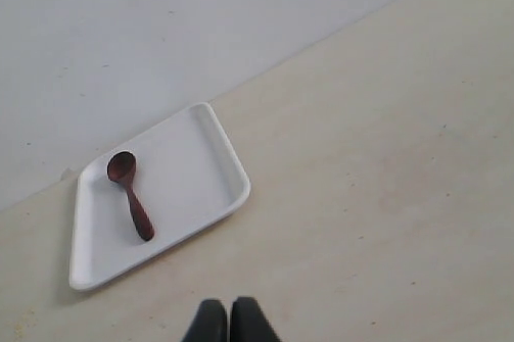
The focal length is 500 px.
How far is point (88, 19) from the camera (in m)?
0.590
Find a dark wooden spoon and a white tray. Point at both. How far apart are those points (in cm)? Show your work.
Dark wooden spoon: pixel (123, 162), depth ≈ 61.6 cm
White tray: pixel (190, 183), depth ≈ 53.5 cm
Offset in the image plane ≈ 9.3 cm
Depth offset = 61.6 − 53.5 = 8.1 cm
Distance = √(offset in the image plane² + depth offset²) = √(9.3² + 8.1²) = 12.3 cm
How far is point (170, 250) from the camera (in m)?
0.465
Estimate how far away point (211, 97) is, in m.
0.672
